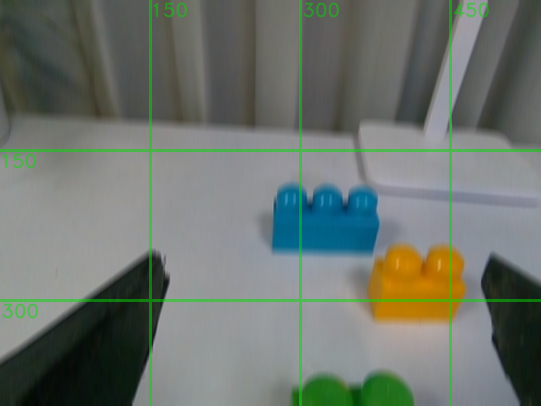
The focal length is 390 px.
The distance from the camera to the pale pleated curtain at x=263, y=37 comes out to 57.0 centimetres.
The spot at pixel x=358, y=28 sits 56.7 centimetres from the camera.
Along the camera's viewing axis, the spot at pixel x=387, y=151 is 50.2 centimetres out.
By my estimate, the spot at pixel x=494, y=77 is 57.8 centimetres from the camera.
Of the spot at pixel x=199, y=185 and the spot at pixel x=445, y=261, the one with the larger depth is the spot at pixel x=199, y=185.
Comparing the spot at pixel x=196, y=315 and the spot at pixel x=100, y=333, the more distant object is the spot at pixel x=196, y=315.
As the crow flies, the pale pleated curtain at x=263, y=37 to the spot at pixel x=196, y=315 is 43.1 centimetres.
